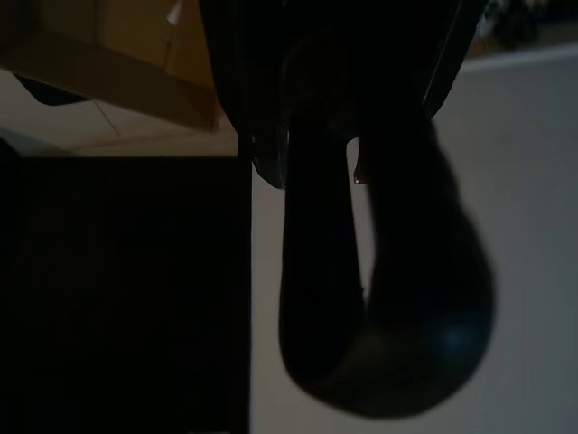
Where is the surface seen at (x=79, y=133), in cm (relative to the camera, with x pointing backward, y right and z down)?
(-76.1, -46.4, -19.3)

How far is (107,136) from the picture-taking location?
0.765 meters

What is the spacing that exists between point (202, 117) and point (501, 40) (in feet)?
1.603

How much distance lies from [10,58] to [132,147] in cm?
32.1

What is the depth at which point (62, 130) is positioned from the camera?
753 mm

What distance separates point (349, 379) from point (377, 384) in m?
0.022

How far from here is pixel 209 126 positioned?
59.0 cm

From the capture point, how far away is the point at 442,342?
112mm

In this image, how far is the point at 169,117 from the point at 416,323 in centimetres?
55.6

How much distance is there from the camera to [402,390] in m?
0.135

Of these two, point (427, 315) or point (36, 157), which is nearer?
point (427, 315)

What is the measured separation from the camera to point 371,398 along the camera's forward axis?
119mm

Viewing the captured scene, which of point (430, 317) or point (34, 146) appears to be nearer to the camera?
point (430, 317)

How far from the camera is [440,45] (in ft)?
0.202

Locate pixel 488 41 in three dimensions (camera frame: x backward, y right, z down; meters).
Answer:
(-0.558, 0.304, -0.285)

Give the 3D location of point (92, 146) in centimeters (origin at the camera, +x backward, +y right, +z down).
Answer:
(-79.2, -45.4, -17.0)

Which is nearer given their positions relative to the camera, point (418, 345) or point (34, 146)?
point (418, 345)

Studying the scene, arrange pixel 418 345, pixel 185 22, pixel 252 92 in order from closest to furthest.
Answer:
pixel 252 92 < pixel 418 345 < pixel 185 22

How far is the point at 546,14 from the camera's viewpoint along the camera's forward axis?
0.546 metres

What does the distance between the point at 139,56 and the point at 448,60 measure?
2.072ft

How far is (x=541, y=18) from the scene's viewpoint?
55.1 cm

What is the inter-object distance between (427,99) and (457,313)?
0.221ft

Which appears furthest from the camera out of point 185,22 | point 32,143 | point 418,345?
point 32,143
